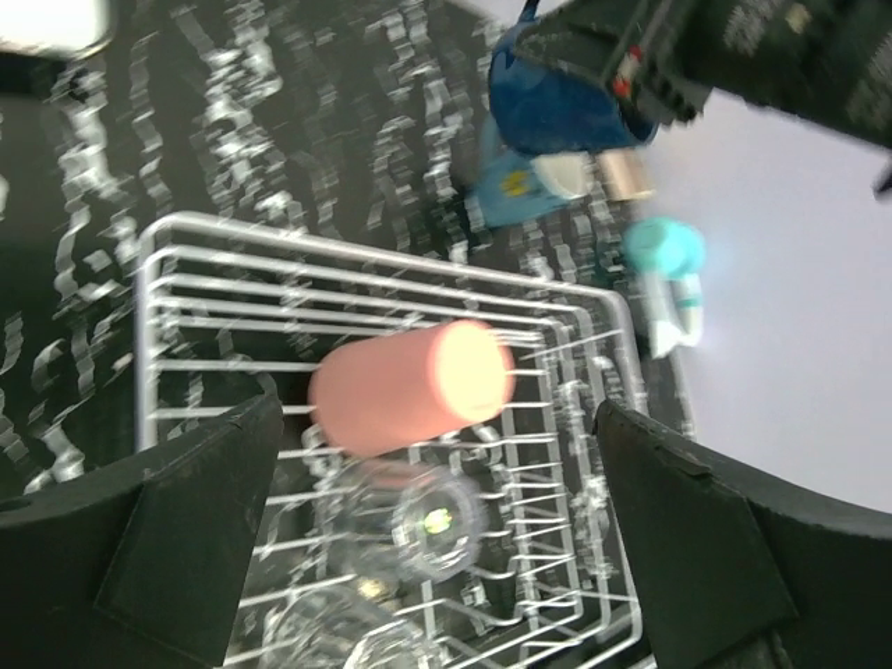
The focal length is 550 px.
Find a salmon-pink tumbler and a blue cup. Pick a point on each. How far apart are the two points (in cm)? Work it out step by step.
Salmon-pink tumbler: at (385, 393), depth ~ 33.2 cm
Blue cup: at (519, 188), depth ~ 52.7 cm
Difference in the image plane ~ 20.9 cm
Depth difference = 52.7 - 33.2 = 19.5 cm
Straight-line distance = sqrt(difference in the image plane**2 + depth difference**2) = sqrt(20.9**2 + 19.5**2) = 28.6 cm
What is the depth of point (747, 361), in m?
0.79
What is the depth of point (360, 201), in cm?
49.5
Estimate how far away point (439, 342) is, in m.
0.31
